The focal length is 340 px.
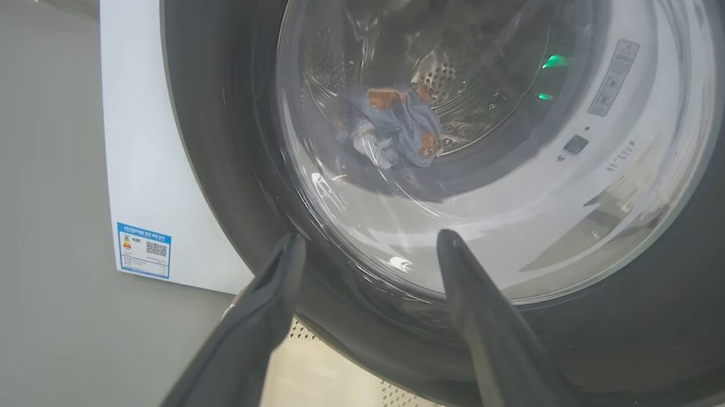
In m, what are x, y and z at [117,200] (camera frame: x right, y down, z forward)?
(-0.296, -0.004, 0.416)

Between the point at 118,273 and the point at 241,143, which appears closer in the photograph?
the point at 241,143

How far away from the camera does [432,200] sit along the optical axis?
1.445 ft

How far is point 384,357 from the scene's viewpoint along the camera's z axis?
1.047ft

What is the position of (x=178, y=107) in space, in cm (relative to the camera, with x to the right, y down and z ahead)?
(-16.5, -8.6, 30.3)

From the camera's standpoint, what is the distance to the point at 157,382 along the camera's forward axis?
1.487 feet

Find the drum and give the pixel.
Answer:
(448, 71)

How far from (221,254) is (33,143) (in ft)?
1.466

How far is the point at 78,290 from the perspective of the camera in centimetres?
48.7

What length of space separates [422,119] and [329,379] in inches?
16.98

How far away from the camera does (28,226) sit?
515 millimetres

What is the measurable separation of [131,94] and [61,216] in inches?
14.11

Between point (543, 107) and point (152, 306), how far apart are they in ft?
1.965

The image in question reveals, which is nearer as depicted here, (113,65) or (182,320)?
(113,65)

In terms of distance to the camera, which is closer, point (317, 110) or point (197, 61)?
point (197, 61)

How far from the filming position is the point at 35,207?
0.537m

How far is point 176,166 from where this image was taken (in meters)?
0.381

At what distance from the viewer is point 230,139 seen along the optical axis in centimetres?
32.2
